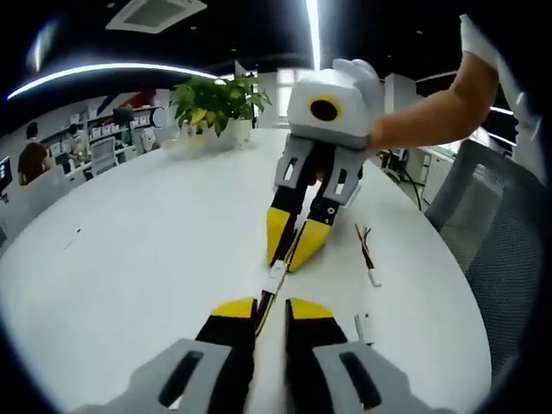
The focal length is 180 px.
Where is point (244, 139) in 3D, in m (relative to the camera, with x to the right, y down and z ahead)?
(-0.105, -0.282, 0.628)

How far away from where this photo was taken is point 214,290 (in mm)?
134

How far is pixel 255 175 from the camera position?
1.226 feet

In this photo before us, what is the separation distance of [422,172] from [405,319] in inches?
157.66

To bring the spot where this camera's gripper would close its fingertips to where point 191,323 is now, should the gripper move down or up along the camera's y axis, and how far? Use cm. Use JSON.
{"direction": "down", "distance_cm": 2.7}

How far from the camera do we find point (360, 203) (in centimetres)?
26.8

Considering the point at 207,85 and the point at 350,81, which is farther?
the point at 207,85

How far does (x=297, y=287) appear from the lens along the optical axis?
0.451 ft

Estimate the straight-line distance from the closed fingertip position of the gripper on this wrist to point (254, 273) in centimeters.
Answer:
3.0

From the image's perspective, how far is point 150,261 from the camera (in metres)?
0.154

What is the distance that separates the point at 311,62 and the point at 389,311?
596.8cm

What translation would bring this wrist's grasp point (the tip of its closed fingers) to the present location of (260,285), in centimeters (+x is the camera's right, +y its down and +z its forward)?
(-0.7, 0.7, 1.5)

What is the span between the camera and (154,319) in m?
0.101

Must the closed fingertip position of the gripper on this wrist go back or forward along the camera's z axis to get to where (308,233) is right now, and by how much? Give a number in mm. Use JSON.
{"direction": "forward", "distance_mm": 22}

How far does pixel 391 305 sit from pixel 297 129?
0.179 m

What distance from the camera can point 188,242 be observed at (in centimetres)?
18.4

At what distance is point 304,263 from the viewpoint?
16.1cm

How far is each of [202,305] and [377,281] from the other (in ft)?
0.482

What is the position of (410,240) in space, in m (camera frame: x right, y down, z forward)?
(0.177, 0.032, 0.183)

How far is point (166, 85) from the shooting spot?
4173mm

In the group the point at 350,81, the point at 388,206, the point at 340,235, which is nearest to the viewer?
the point at 350,81

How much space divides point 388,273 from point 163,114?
2.196 meters

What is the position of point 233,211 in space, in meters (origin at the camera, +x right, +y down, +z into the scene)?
(-0.054, -0.005, 0.242)

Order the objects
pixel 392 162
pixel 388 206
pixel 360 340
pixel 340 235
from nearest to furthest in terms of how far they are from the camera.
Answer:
pixel 360 340, pixel 340 235, pixel 388 206, pixel 392 162

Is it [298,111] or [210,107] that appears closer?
[298,111]

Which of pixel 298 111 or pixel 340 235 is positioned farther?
pixel 340 235

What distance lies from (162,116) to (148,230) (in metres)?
1.967
